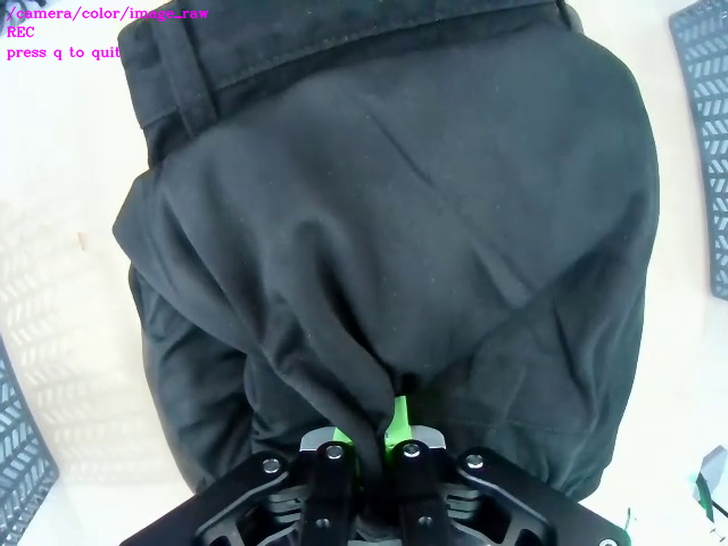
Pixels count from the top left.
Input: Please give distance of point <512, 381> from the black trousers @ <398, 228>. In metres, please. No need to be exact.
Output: 0.06 m
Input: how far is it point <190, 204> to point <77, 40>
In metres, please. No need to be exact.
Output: 0.23 m
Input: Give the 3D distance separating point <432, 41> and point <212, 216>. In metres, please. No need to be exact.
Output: 0.08 m
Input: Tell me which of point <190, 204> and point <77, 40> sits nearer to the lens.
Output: point <190, 204>
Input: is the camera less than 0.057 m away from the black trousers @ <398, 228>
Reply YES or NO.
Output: NO
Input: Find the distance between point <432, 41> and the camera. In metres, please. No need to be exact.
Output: 0.11 m
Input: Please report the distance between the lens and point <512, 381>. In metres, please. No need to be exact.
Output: 0.12 m
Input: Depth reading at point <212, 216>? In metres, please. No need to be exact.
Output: 0.11 m
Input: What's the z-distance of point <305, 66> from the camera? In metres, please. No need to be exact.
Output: 0.11 m
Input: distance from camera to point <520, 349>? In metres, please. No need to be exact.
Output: 0.12 m
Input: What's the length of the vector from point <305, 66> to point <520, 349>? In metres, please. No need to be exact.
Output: 0.11 m
